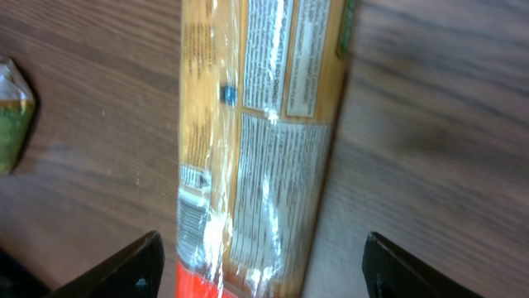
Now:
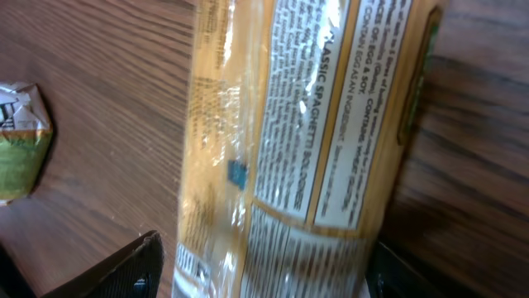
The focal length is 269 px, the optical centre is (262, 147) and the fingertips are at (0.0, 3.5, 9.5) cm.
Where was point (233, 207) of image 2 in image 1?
[226, 122]
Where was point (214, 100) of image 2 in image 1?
[205, 42]
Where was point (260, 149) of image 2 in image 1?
[245, 70]
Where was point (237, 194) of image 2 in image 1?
[229, 110]
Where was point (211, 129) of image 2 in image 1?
[204, 65]
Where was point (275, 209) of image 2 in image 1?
[259, 109]
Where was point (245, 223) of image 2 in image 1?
[237, 131]
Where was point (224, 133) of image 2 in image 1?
[215, 66]
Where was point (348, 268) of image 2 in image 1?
[311, 146]
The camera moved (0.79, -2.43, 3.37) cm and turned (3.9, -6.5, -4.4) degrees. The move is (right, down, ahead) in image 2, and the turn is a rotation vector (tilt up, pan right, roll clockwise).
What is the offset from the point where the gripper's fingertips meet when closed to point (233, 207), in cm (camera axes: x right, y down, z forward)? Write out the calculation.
Match in image 1: (226, 122)
Lens distortion: small
Without the rotation = (226, 122) rotated by (-3.9, 6.5, 4.4) degrees = (258, 139)
Disparity in y = 139 − 207 = -68 px
Pixels from centre = 139 − 147 = -8 px
Depth = (focal length × move down − pixels from centre × move ahead) / disparity = (269 × (-2.43) − (-8) × 3.37) / (-68) = (-653.67 − (-26.96)) / (-68) = -626.71 / (-68) = 9.2 cm
Right of the camera = (x − centre x) × depth / focal length = (233 − 262) × 9.2 / 269 = -1.0 cm
Down from the camera = (y − centre y) × depth / focal length = (207 − 147) × 9.2 / 269 = 2.1 cm
Offset = (right, down, depth) − fingertips = (-1.0, 2.1, 9.2) − (0.0, 3.5, 9.5) = (-1.0, -1.4, -0.3) cm
Between the fingers? maybe
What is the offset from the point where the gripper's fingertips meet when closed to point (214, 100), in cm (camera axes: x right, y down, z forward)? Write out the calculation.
Match in image 1: (205, 42)
Lens distortion: small
Without the rotation = (205, 42) rotated by (-3.9, 6.5, 4.4) degrees = (244, 61)
Disparity in y = 61 − 100 = -39 px
Pixels from centre = 61 − 147 = -86 px
Depth = (focal length × move down − pixels from centre × move ahead) / disparity = (269 × (-2.43) − (-86) × 3.37) / (-39) = (-653.67 − (-289.82)) / (-39) = -363.85 / (-39) = 9.3 cm
Right of the camera = (x − centre x) × depth / focal length = (214 − 262) × 9.3 / 269 = -1.7 cm
Down from the camera = (y − centre y) × depth / focal length = (100 − 147) × 9.3 / 269 = -1.6 cm
Offset = (right, down, depth) − fingertips = (-1.7, -1.6, 9.3) − (0.0, 3.5, 9.5) = (-1.7, -5.1, -0.2) cm
Between the fingers? no
